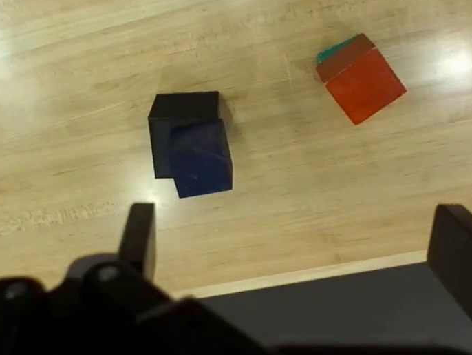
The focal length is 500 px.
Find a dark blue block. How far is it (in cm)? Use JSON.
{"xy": [199, 158], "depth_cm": 43.0}
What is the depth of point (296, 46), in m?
0.500
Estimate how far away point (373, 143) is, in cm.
54.4
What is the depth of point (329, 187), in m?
0.570
